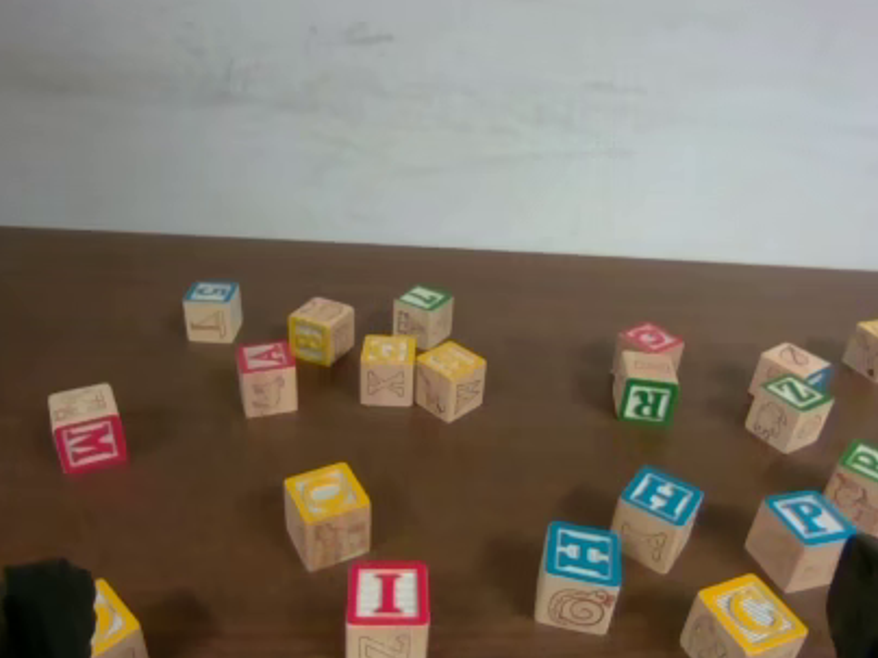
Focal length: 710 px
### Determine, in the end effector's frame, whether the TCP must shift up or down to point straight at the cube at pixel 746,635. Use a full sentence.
In the end effector's frame, the vertical direction toward the cube at pixel 746,635 is down.

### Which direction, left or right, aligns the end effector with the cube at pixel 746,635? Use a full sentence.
To center on the cube at pixel 746,635, the arm must translate right.

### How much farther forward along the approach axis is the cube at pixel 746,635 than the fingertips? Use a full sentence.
The approach-axis offset between the TCP and the cube at pixel 746,635 is 4.5 inches.

